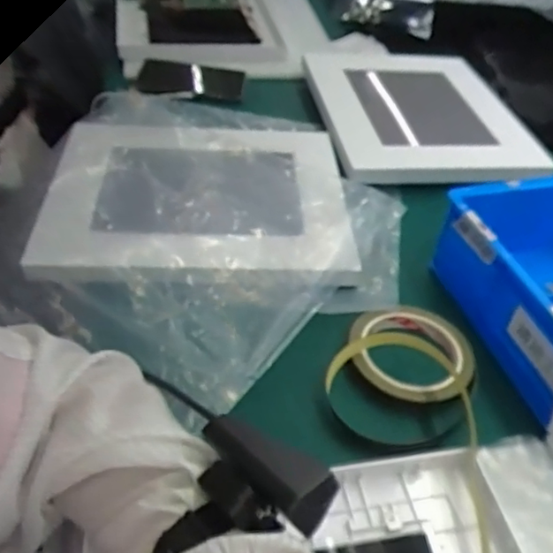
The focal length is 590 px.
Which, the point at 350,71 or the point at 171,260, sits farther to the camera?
the point at 350,71

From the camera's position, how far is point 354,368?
480 mm

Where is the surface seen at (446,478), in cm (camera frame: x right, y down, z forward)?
(11.3, 13.5, 39.1)

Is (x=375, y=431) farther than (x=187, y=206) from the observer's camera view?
No

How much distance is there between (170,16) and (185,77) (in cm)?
29.6

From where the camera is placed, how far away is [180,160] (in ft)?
2.235

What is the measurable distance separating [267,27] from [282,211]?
77.2 centimetres

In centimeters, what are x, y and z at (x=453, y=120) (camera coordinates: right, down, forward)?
(31.6, -27.8, 104.4)

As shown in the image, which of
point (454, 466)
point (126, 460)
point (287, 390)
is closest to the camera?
point (126, 460)

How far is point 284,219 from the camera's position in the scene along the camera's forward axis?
0.583 meters

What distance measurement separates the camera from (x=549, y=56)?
1149mm

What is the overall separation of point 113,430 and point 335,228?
322 mm

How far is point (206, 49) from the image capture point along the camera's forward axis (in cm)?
102.6

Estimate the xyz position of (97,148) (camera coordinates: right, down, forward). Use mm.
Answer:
(-211, -151, 692)

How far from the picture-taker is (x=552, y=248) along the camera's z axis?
58.8cm

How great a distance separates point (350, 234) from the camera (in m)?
0.555

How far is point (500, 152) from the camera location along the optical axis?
0.688 meters

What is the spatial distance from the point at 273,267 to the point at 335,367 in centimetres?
13.3

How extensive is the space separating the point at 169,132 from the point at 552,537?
59.9cm

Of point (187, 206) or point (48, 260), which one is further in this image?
point (187, 206)

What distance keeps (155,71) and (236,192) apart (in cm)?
53.6

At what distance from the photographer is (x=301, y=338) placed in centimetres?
47.3

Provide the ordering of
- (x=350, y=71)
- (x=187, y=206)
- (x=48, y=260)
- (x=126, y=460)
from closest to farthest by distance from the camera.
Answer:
(x=126, y=460) < (x=48, y=260) < (x=187, y=206) < (x=350, y=71)
